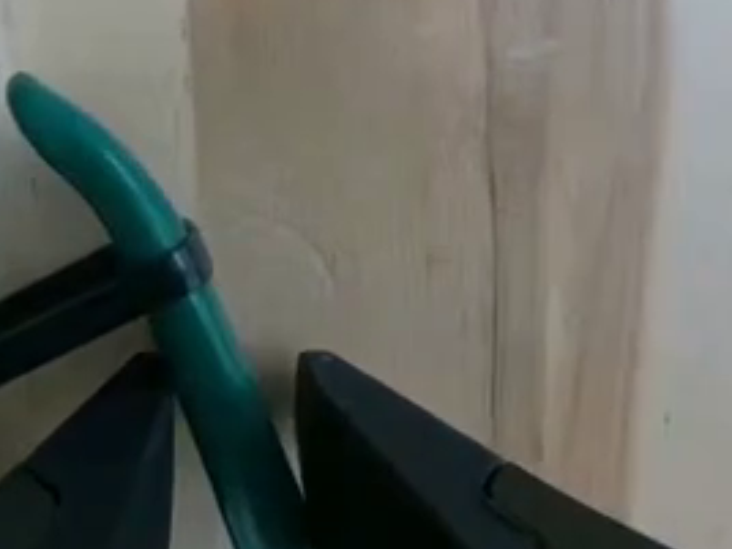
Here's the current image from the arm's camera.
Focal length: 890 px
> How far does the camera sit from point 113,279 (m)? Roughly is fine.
Approx. 0.09 m
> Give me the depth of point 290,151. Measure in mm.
Approx. 106 mm
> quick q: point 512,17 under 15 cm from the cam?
Yes
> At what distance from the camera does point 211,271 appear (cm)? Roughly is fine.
Approx. 10 cm
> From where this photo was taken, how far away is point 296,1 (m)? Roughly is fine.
Approx. 0.10 m
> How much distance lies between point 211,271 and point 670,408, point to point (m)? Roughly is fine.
Approx. 0.07 m
